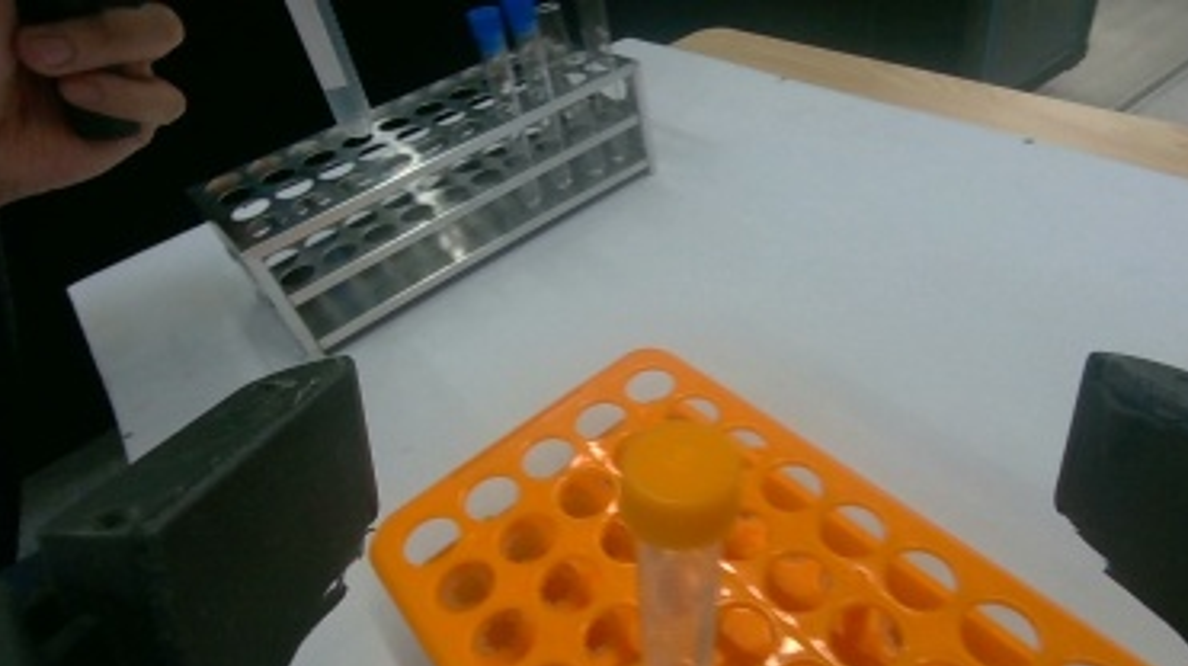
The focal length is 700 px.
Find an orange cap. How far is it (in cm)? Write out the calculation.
Pixel: (677, 459)
Edges: (682, 421), (682, 549)
Apparent size = 549 - 421 = 128 px
Actual size ~ 2.2 cm
Distance from the camera = focal length * actual size / apparent size = 700 * 2.2 / 128 = 12.0 cm
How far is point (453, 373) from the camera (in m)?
0.35
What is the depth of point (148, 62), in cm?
30.3
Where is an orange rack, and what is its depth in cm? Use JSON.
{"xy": [898, 661], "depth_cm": 16.7}
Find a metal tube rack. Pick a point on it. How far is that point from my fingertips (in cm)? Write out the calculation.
Where the fingertips would meet: pixel (719, 437), depth ~ 11.2 cm
Metal tube rack: pixel (414, 203), depth ~ 38.7 cm
Ahead = object depth - fingertip depth = 38.7 - 11.2 = 27.5 cm
Right of the fingertips ~ -14.8 cm
Down from the fingertips ~ -11.0 cm
Straight-line distance = sqrt(ahead**2 + right**2 + down**2) = sqrt(27.5**2 + (-14.8)**2 + (-11.0)**2) = 33.1 cm
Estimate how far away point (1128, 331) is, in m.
0.30
